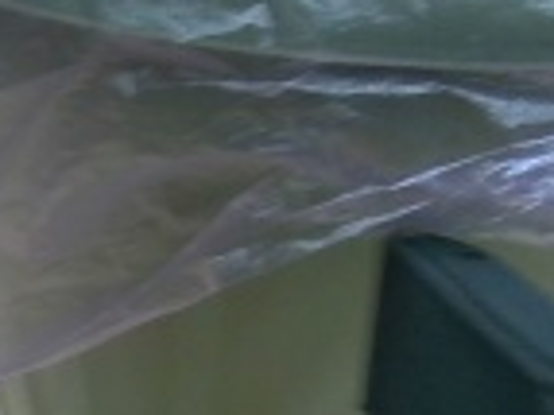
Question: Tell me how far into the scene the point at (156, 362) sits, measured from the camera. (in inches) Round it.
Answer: 6 in

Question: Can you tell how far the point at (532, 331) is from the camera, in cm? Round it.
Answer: 8 cm

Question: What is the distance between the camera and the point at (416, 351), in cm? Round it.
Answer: 9 cm

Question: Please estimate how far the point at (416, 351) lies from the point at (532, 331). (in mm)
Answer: 16 mm

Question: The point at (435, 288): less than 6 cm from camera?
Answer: no

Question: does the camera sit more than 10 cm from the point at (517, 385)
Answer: no

